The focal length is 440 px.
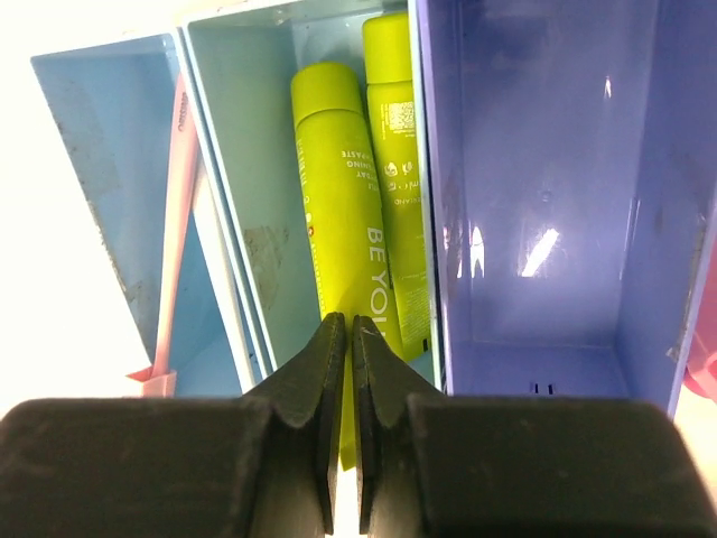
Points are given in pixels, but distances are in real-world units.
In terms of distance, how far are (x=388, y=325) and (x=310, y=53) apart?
11.7 centimetres

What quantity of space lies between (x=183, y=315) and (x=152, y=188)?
2.55 inches

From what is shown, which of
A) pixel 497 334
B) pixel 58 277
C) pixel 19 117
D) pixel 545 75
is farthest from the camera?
pixel 58 277

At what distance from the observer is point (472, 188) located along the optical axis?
0.197 metres

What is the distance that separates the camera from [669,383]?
0.469 ft

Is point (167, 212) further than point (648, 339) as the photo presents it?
Yes

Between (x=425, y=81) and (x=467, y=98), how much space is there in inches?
3.17

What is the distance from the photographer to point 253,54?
0.520ft

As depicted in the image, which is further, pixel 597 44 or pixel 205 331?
pixel 205 331

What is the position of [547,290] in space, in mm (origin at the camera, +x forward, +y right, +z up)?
(208, 90, -11)

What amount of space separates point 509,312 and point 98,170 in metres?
0.200

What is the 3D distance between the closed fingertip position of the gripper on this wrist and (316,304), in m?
0.065

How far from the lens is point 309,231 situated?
16.1cm

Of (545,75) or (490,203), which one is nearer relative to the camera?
(545,75)

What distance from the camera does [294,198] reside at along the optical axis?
0.195 meters

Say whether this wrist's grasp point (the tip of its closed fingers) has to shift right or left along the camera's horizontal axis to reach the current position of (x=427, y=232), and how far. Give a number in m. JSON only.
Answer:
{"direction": "right", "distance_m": 0.024}

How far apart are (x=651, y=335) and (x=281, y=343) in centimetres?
14.3

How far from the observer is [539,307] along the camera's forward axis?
0.213 m

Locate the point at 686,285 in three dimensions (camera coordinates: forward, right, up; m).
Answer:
(0.131, 0.099, -0.005)

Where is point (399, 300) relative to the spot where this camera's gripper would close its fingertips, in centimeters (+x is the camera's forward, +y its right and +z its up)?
(2.3, 2.0, 0.6)

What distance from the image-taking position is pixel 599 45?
0.159 m

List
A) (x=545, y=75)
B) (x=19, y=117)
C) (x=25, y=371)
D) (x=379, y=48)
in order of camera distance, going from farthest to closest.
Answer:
(x=25, y=371) > (x=19, y=117) > (x=545, y=75) > (x=379, y=48)

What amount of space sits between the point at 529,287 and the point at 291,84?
0.459 ft

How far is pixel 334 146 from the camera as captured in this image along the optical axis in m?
0.156

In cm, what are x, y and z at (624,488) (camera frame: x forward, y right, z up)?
(2.9, 1.8, -1.5)

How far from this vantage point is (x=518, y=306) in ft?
0.709

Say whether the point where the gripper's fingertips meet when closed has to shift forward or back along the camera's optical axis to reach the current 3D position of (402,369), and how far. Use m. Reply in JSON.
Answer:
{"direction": "back", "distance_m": 0.057}
